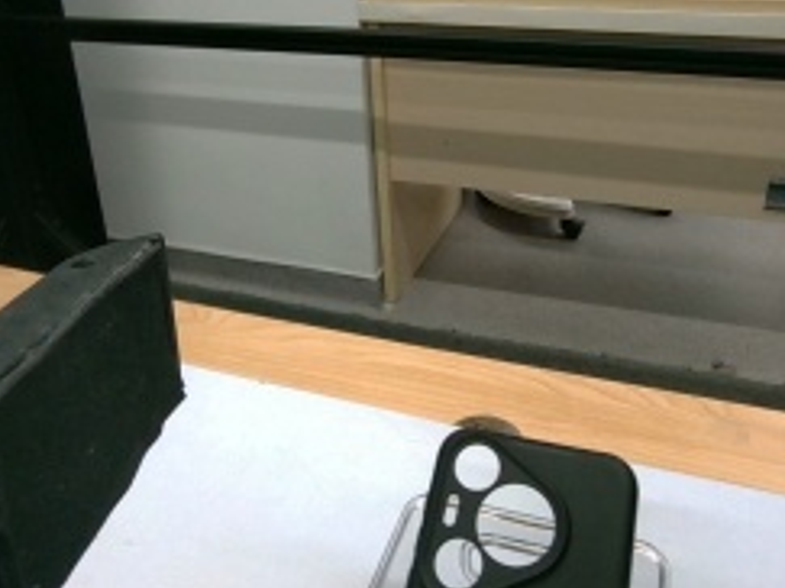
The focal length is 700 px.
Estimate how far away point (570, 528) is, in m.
0.253
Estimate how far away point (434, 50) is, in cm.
108.9
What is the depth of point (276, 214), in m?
1.708
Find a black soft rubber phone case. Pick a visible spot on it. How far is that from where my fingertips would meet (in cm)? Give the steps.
Where the fingertips would meet: pixel (492, 257), depth ≈ 11.2 cm
Black soft rubber phone case: pixel (528, 528), depth ≈ 25.6 cm
Ahead = object depth - fingertip depth = 25.6 - 11.2 = 14.4 cm
Right of the fingertips ≈ 2.4 cm
Down from the fingertips ≈ 10.8 cm
Distance = sqrt(ahead^2 + right^2 + down^2) = sqrt(14.4^2 + 2.4^2 + 10.8^2) = 18.2 cm
